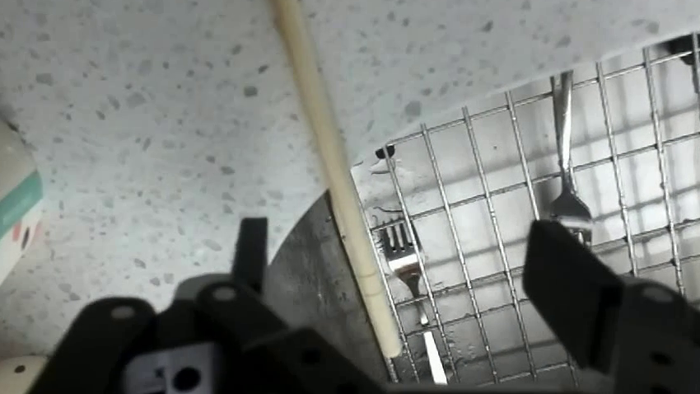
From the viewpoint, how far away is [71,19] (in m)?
0.149

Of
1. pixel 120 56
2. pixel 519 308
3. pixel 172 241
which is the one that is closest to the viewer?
pixel 120 56

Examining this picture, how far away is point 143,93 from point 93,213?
4.0cm

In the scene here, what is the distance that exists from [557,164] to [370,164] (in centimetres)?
12.1

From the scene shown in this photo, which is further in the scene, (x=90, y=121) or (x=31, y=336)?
(x=31, y=336)

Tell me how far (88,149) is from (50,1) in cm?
4.0

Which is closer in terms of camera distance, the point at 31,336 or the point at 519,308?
the point at 31,336

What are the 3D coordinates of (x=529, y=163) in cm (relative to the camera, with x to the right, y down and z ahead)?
(11.6, -2.2, 40.9)

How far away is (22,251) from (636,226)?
0.396 m

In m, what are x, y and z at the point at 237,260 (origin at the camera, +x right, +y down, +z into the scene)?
(-0.025, 0.014, 0.133)

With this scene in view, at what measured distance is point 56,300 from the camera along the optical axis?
0.592ft

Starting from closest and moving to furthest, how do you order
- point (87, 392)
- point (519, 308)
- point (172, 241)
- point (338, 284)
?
point (87, 392)
point (172, 241)
point (338, 284)
point (519, 308)

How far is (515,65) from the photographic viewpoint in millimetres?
157

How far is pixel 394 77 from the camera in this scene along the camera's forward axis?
157mm

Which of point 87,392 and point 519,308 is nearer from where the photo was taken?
point 87,392

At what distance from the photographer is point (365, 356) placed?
44.6cm

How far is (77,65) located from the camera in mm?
153

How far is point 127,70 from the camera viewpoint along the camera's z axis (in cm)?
15.4

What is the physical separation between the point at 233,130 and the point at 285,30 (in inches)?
1.22

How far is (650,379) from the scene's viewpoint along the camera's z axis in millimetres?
95

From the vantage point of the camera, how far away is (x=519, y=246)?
1.425ft

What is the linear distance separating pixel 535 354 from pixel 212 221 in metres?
0.361

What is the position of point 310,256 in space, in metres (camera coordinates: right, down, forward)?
(-0.025, 0.037, 0.374)
